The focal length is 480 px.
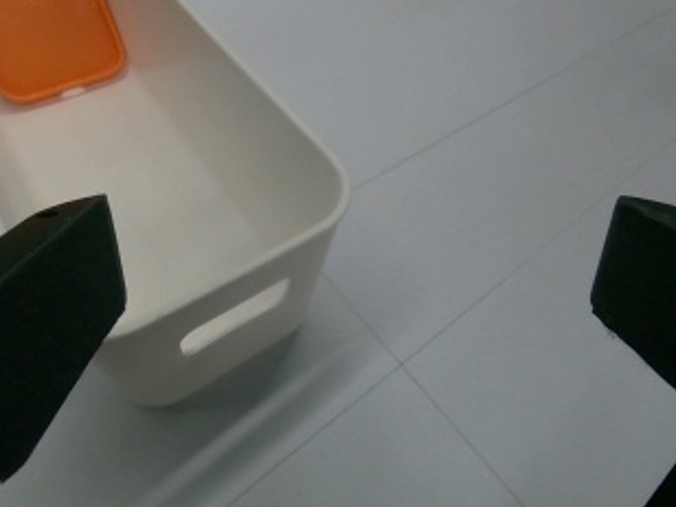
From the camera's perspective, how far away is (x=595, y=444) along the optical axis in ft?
0.71

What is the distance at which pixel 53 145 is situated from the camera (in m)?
0.26

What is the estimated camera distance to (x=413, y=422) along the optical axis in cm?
21.0

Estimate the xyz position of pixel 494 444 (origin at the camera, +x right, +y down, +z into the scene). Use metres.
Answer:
(0.069, 0.084, 0.210)

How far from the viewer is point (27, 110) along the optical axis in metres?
0.27

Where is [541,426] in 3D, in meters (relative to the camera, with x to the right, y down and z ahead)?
(0.092, 0.079, 0.217)

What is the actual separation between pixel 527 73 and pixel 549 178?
105 millimetres

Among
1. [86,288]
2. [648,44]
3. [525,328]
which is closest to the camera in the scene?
[86,288]

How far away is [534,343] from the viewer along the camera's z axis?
9.42 inches

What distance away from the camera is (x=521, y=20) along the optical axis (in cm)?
39.7

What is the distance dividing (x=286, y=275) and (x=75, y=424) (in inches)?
4.51

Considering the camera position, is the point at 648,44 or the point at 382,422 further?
the point at 648,44

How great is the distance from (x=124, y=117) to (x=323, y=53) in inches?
5.72

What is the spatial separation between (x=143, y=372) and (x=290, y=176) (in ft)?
0.28

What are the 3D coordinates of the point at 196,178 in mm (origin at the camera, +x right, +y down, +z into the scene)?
(-78, -41, 260)

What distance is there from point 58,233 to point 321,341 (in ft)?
0.53

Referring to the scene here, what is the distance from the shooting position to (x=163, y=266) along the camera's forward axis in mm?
230

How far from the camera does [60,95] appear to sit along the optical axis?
0.28 meters

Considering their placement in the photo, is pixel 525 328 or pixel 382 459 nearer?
pixel 382 459

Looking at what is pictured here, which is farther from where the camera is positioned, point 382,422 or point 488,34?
point 488,34

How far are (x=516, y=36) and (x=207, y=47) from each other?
291 mm

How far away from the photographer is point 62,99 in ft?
0.91

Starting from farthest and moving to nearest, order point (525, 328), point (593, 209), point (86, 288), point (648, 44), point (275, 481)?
point (648, 44) → point (593, 209) → point (525, 328) → point (275, 481) → point (86, 288)
